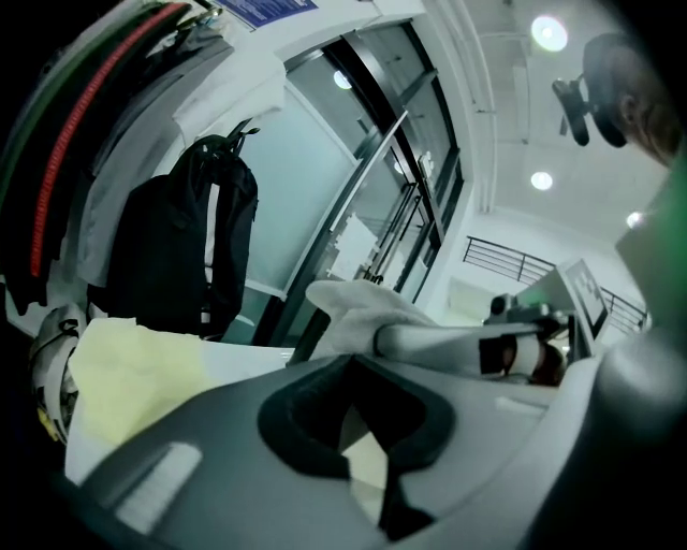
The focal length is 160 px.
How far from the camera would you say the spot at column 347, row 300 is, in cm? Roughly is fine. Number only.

12

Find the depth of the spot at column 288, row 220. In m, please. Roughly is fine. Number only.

1.02

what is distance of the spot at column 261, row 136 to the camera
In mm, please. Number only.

696

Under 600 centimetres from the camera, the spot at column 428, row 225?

yep

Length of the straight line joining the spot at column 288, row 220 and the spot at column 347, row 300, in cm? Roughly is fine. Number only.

106

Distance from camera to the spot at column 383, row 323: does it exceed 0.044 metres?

yep

